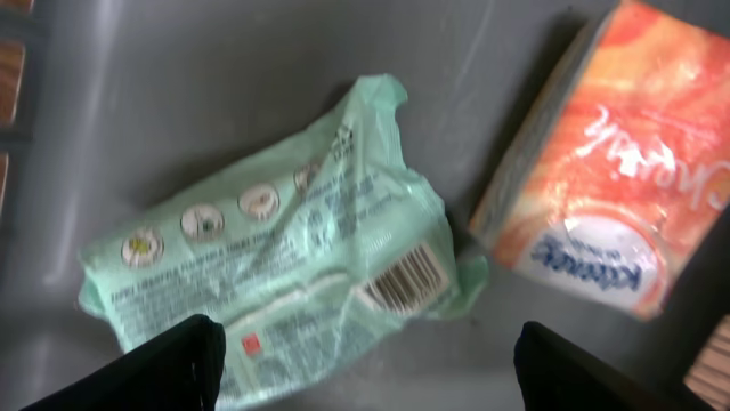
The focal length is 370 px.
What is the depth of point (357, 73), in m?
0.127
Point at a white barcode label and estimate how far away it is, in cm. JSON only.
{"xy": [402, 291], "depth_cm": 11.1}
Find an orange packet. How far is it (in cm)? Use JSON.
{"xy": [605, 201], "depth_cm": 9.9}
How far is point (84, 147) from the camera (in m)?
0.140
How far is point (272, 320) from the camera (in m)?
0.115
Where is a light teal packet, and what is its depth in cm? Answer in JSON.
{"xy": [298, 249], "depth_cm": 11.3}
